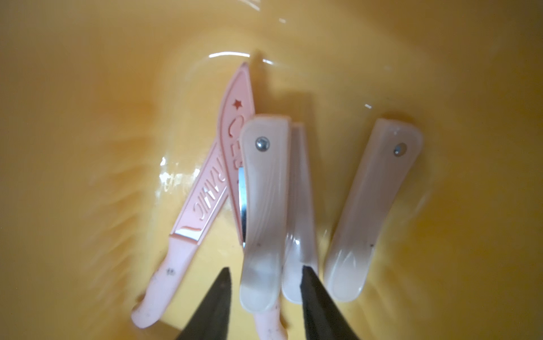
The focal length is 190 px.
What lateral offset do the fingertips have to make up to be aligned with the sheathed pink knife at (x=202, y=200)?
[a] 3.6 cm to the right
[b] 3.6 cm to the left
b

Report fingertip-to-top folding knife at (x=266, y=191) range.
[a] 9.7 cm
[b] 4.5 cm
b

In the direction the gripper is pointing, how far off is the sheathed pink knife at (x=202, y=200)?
2.3 cm

